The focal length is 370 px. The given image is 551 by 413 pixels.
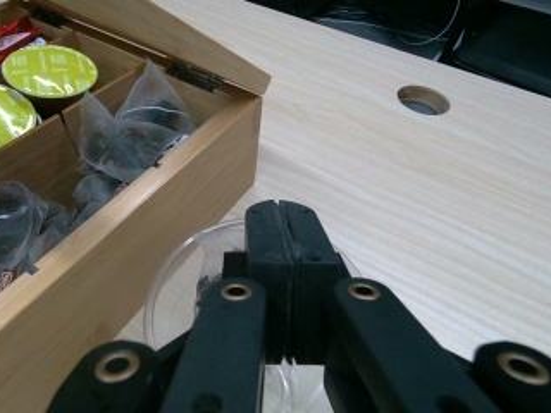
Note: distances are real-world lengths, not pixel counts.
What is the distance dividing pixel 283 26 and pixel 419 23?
64.04 inches

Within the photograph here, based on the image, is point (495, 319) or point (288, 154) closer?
point (495, 319)

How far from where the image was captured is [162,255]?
7.81 inches

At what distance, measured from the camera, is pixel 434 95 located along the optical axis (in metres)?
0.385

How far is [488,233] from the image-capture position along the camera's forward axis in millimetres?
273

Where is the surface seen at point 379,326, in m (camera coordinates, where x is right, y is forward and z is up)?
(0.017, 0.065, -0.020)

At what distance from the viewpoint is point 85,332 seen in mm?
164

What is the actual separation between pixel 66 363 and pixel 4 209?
77 millimetres

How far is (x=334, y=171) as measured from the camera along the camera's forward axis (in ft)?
0.971

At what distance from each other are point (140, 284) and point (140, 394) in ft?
0.492

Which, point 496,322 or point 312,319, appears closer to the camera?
point 312,319

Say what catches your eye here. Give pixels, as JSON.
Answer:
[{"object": "clear plastic cup", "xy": [176, 276]}]

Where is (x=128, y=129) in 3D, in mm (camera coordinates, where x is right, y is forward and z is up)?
(-78, 190, 40)

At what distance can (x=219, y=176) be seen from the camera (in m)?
0.217

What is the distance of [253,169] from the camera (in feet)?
0.860

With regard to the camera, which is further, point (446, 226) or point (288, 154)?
point (288, 154)

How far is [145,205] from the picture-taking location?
0.528 feet

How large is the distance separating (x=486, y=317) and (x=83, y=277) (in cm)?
22.1
